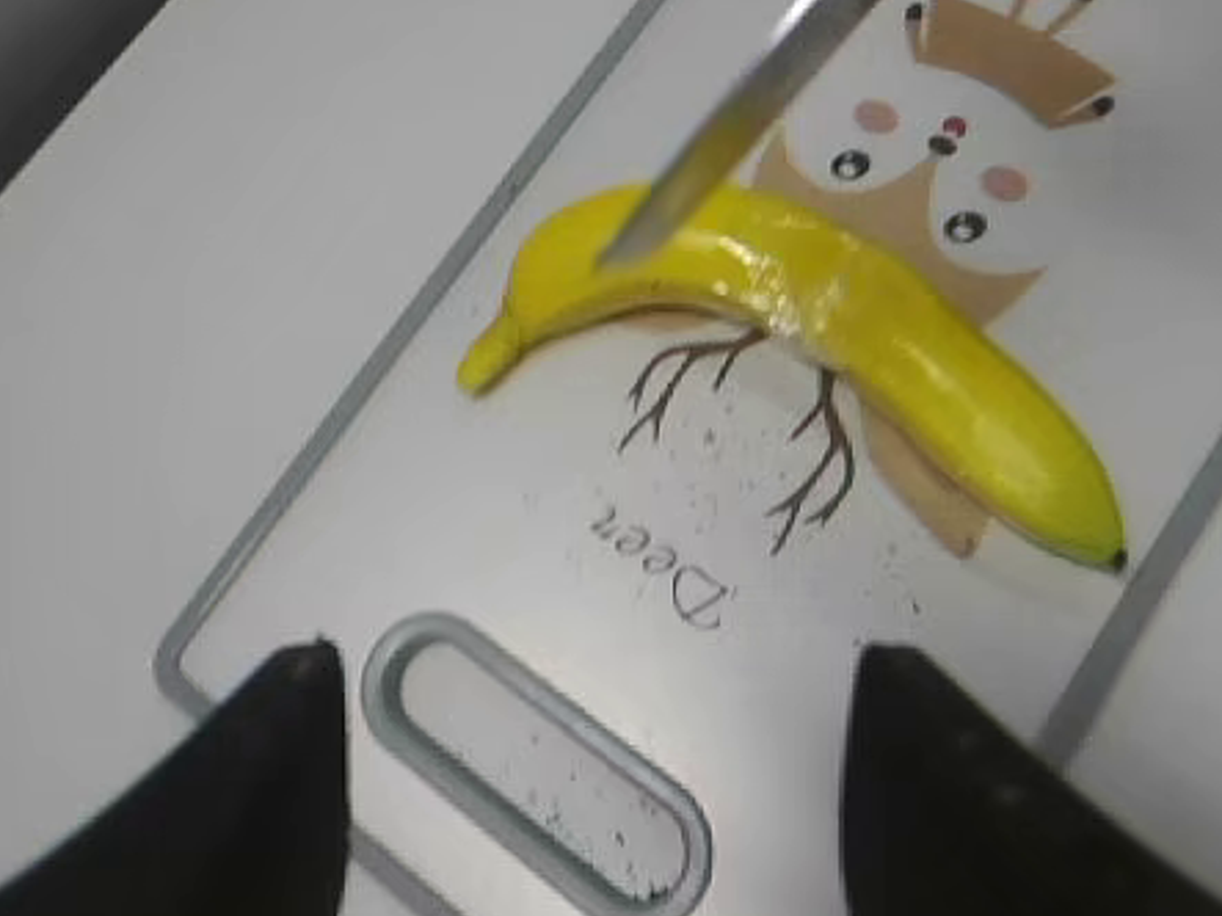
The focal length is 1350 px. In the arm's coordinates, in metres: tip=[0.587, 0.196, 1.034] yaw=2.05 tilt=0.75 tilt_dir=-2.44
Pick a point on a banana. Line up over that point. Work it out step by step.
Banana: pixel (757, 260)
Going straight down, the gripper lands at: (775, 865)
Offset right in the image: about 0.005 m
Offset up in the image: about 0.152 m
Image right, in the arm's axes = (cos(yaw), sin(yaw)) = (cos(2.05), sin(2.05)) = (-0.461, 0.887)
Image up, in the arm's axes = (-sin(yaw), cos(yaw)) = (-0.887, -0.461)
Move = offset right * image right + offset up * image up = 0.005 * (-0.461, 0.887) + 0.152 * (-0.887, -0.461) = (-0.137, -0.066) m
Goal = tip + move = (0.587, 0.196) + (-0.137, -0.066) = (0.450, 0.130) m
Length of the move = sqrt((-0.137)^2 + (-0.066)^2) = 0.152 m
Lined up before the move (within 0.02 m)? 0.152 >= 0.02, so no
